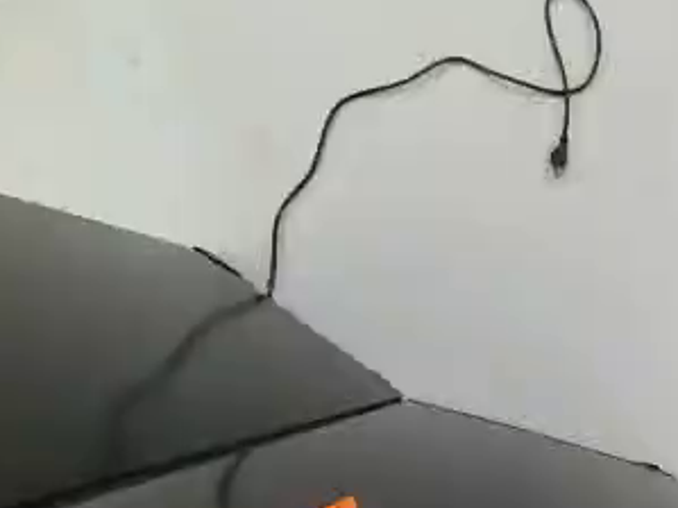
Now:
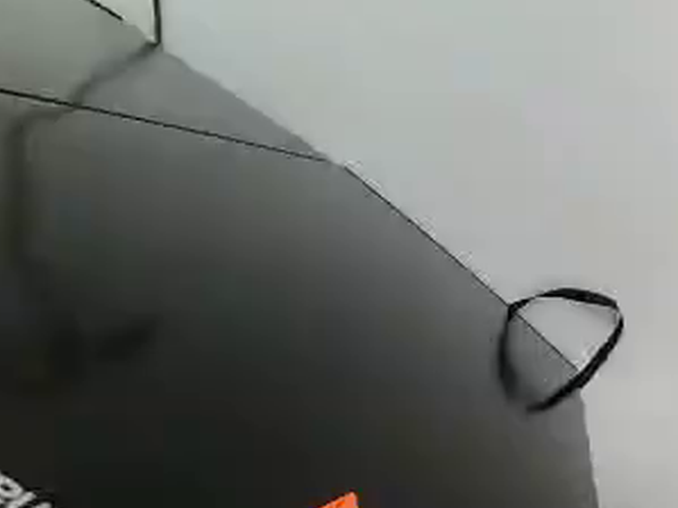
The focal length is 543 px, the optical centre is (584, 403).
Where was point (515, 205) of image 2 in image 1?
[563, 436]
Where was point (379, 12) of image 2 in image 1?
[460, 281]
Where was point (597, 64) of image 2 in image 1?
[641, 325]
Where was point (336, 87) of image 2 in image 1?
[416, 336]
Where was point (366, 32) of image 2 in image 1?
[447, 296]
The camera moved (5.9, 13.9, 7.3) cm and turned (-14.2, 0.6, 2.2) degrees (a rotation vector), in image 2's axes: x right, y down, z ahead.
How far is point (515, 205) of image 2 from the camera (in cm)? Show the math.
In image 1: (563, 436)
Lens distortion: small
Without the rotation = (563, 436) rotated by (14.2, -0.6, -2.2) degrees = (556, 301)
Shift in y = 301 − 205 = 96 px
Pixels from centre = 301 − 403 = -102 px
Depth = (focal length × move down − pixels from centre × move ahead) / shift = (543 × 13.9 − (-102) × 7.3) / 96 = (7547.7 − (-744.6)) / 96 = 8292.3 / 96 = 86.4 cm
